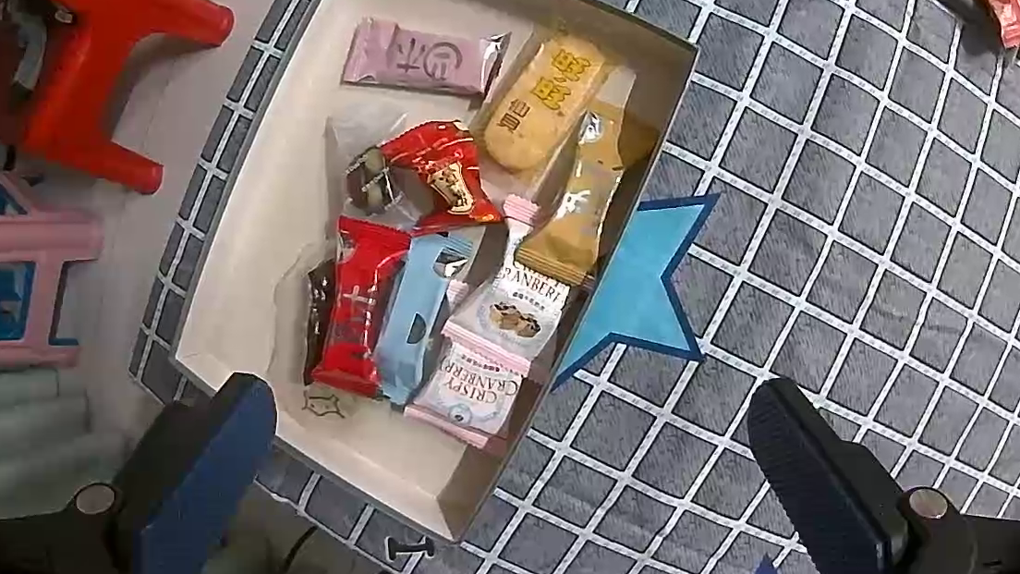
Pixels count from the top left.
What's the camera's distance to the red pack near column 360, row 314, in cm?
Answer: 27.1cm
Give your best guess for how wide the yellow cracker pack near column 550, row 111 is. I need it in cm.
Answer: 3.8cm
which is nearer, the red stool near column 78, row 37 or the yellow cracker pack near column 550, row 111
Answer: the yellow cracker pack
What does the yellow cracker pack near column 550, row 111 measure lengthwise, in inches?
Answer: 3.1in
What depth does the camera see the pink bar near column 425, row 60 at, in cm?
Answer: 29.3cm
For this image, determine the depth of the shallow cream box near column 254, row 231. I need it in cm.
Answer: 31.6cm
